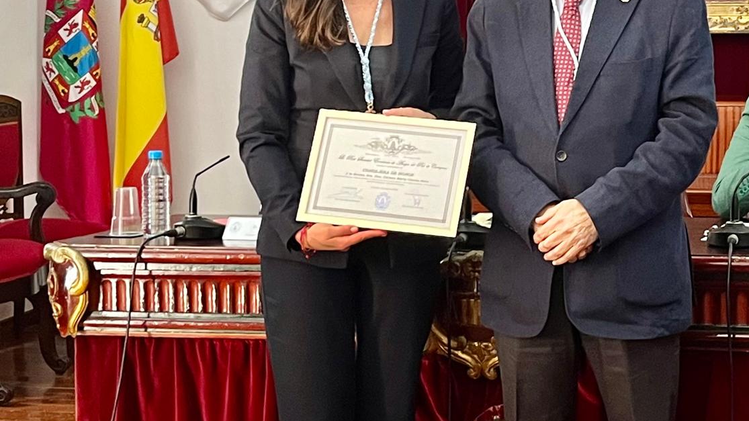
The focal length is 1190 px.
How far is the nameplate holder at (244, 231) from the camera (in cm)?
303.7
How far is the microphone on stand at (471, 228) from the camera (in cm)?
294.3
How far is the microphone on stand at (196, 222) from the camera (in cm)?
306.4
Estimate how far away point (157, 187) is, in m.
3.164
